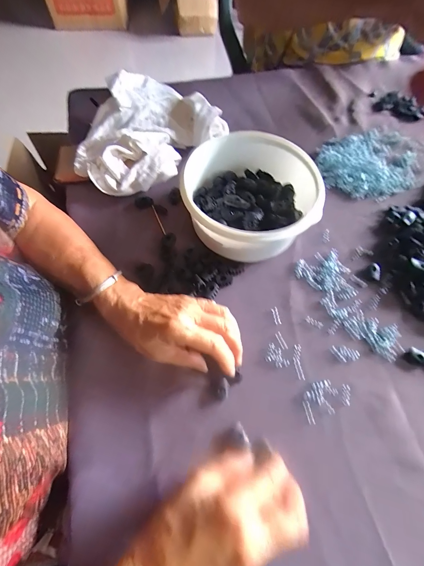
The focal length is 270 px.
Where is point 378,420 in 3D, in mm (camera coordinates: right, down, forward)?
(170, 139, 270)

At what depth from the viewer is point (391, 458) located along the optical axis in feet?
0.844

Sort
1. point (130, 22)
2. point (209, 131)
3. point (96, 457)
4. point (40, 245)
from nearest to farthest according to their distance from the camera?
point (96, 457), point (40, 245), point (209, 131), point (130, 22)

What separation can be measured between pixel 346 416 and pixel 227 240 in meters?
0.220

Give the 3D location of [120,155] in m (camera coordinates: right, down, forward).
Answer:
(-0.129, -0.179, 0.373)

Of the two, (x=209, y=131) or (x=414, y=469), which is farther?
(x=209, y=131)

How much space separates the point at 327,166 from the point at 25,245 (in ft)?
1.399

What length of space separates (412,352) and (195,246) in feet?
0.924

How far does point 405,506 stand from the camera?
0.801 feet

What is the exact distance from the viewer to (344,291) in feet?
1.085

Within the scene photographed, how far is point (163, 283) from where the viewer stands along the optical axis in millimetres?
330

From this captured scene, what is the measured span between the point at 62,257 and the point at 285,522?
1.043 ft

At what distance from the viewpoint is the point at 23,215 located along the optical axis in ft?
0.971

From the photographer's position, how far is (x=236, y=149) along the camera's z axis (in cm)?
35.6

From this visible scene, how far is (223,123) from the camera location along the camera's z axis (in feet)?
1.432

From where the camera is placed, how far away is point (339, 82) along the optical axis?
501 millimetres

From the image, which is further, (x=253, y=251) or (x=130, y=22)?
(x=130, y=22)

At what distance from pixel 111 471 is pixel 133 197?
12.90 inches

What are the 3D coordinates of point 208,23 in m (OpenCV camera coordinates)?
(-0.017, -1.325, 1.360)

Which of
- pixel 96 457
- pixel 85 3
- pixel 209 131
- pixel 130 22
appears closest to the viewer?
pixel 96 457

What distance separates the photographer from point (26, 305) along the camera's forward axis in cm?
23.6

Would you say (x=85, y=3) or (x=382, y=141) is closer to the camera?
(x=382, y=141)

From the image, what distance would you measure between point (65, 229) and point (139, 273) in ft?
0.323
